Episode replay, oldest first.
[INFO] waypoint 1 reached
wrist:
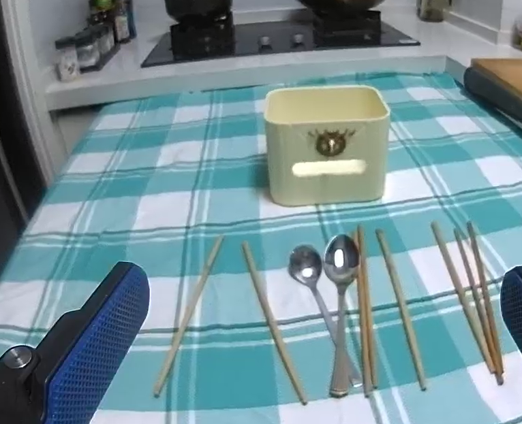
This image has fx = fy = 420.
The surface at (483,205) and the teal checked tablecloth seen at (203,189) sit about 400 mm from each other.
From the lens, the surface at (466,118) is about 739 mm away.
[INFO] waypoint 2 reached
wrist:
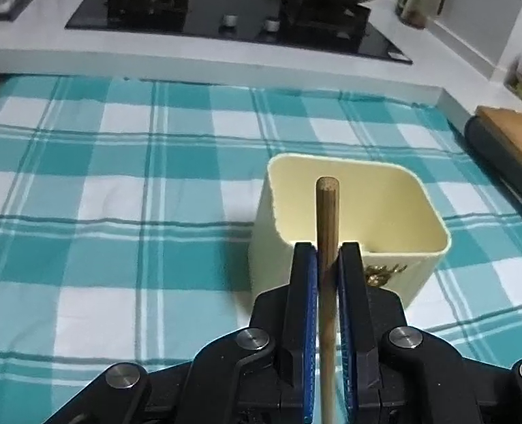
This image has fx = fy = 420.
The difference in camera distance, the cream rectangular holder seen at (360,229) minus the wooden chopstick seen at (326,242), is 355 mm.
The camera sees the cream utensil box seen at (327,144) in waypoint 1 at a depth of 509 mm.
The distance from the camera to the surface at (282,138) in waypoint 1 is 511 mm.
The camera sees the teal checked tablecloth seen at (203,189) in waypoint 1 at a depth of 620 mm.
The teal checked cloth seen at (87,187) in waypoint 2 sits 486 mm from the camera.
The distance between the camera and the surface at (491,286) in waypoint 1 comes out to 403 mm.
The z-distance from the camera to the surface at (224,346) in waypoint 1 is 391 mm.
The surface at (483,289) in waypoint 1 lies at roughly 402 mm from the camera.
